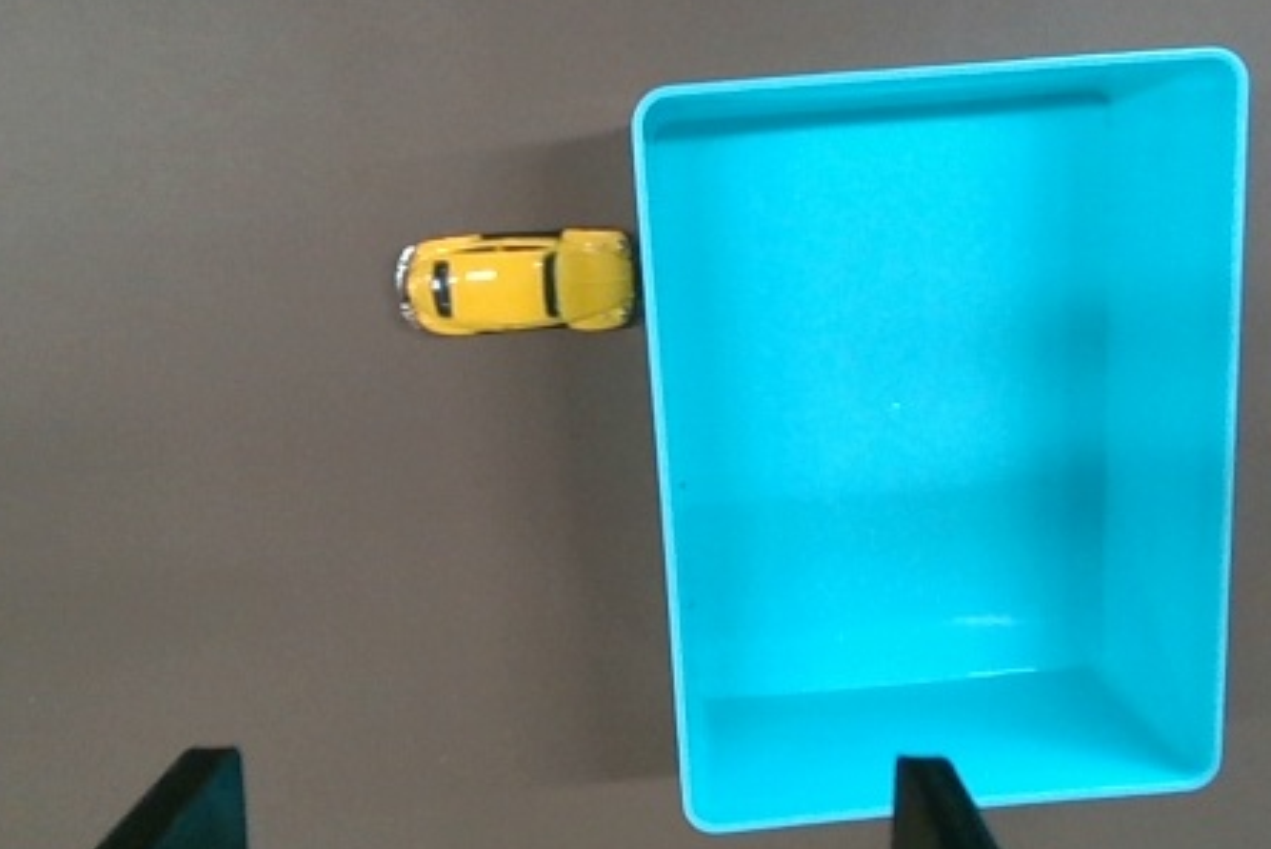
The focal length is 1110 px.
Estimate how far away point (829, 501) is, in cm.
55.7
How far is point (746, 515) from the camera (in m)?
0.56
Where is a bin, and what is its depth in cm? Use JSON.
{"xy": [943, 433], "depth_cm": 55.1}
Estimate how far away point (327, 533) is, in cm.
55.6
